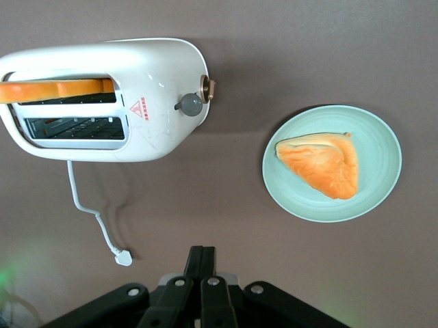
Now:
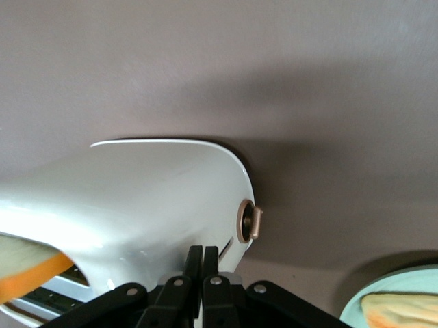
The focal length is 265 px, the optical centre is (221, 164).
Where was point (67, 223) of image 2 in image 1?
[105, 51]
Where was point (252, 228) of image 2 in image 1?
[209, 92]
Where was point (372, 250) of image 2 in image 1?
[282, 111]
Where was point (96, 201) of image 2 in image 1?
[120, 43]
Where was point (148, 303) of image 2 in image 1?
on the gripper
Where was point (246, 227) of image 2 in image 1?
[205, 93]
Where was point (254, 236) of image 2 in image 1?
[211, 97]
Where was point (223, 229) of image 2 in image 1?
[193, 80]
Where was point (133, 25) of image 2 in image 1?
out of view
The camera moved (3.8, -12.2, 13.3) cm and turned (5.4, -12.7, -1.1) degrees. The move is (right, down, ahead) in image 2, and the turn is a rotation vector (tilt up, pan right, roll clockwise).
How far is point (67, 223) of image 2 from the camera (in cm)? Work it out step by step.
Same point in image 1: (105, 51)
Lens distortion: small
Corrected for the turn = (105, 51) rotated by (-5.4, 12.7, 1.1) degrees = (174, 84)
Disparity in y = 84 - 223 = -139 px
Pixels from centre = 84 - 164 = -80 px
Depth = (focal length × move down - pixels from centre × move ahead) / disparity = (265 × (-12.2) - (-80) × 13.3) / (-139) = (-3233 - (-1064)) / (-139) = -2169 / (-139) = 15.6 cm
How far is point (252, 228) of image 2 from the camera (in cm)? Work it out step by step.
Same point in image 1: (209, 92)
Lens distortion: small
Corrected for the turn = (209, 92) rotated by (-5.4, 12.7, 1.1) degrees = (269, 118)
Disparity in y = 118 - 228 = -110 px
Pixels from centre = 118 - 164 = -46 px
Depth = (focal length × move down - pixels from centre × move ahead) / disparity = (265 × (-12.2) - (-46) × 13.3) / (-110) = (-3233 - (-611.8)) / (-110) = -2621.2 / (-110) = 23.8 cm
